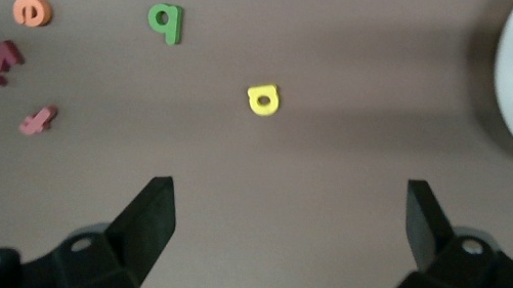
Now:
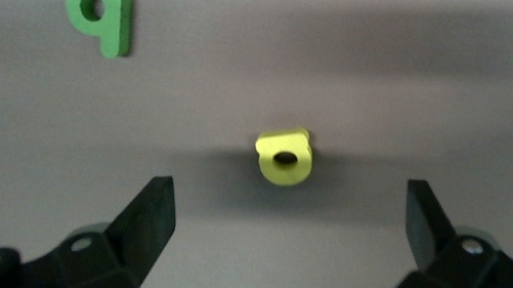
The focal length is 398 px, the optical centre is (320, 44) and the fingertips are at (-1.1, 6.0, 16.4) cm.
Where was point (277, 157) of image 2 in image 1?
[259, 99]
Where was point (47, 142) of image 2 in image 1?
[132, 92]
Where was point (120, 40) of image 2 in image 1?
[175, 35]
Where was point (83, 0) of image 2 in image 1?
[157, 14]
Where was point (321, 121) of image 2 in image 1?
[283, 80]
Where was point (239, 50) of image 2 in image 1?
[238, 41]
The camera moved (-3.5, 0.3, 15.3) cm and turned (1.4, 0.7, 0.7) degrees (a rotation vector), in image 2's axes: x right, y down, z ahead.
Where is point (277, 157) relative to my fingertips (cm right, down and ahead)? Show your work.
Same point in image 1: (259, 99)
Lens distortion: small
Corrected for the turn = (259, 99) rotated by (-1.4, -0.7, -0.7) degrees = (255, 110)
Parallax in y = 110 - 157 = -47 px
Pixels from centre = 110 - 44 = 66 px
Depth = (focal length * move down - pixels from centre * move ahead) / parallax = (398 * 0.3 - 66 * 15.3) / (-47) = (119.4 - 1009.8) / (-47) = -890.4 / (-47) = 18.9 cm
Right of the camera = (x - centre x) * depth / focal length = (277 - 320) * 18.9 / 398 = -2.0 cm
Down from the camera = (y - centre y) * depth / focal length = (157 - 44) * 18.9 / 398 = 5.4 cm
From the fingertips = (right, down, depth) - fingertips = (-2.0, 5.4, 18.9) - (-1.1, 6.0, 16.4) = (-0.9, -0.6, 2.5) cm
Between the fingers? no
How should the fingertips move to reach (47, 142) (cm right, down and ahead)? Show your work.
Same point in image 1: (132, 92)
Lens distortion: small
Corrected for the turn = (132, 92) rotated by (-1.4, -0.7, -0.7) degrees = (126, 105)
Parallax in x = 126 - 47 = 79 px
Pixels from centre = 126 - 320 = -194 px
Depth = (focal length * move right - pixels from centre * move ahead) / parallax = (398 * (-3.5) - (-194) * 15.3) / 79 = (-1393 - (-2968.2)) / 79 = 1575.2 / 79 = 19.9 cm
Right of the camera ~ -13.8 cm
Down from the camera ~ 5.0 cm
From the fingertips = (right, down, depth) - fingertips = (-13.8, 5.0, 19.9) - (-1.1, 6.0, 16.4) = (-12.7, -1.0, 3.5) cm
Between the fingers? no
